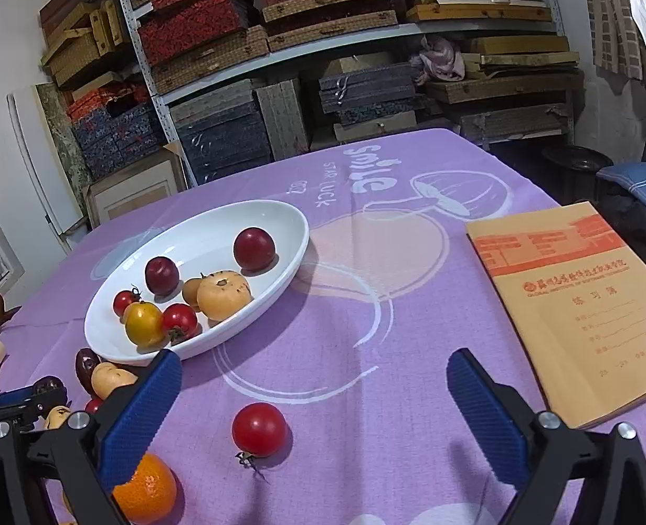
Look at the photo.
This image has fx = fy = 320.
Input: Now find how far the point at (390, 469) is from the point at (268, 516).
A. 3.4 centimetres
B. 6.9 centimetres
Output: B. 6.9 centimetres
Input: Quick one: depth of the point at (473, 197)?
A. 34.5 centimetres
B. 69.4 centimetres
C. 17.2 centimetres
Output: A. 34.5 centimetres
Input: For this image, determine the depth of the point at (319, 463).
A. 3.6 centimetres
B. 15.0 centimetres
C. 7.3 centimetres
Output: B. 15.0 centimetres
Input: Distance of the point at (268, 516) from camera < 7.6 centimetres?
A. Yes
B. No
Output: B. No
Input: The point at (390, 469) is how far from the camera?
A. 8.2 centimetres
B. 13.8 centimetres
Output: B. 13.8 centimetres
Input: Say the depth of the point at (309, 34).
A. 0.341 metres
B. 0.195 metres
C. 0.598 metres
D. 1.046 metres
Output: D. 1.046 metres
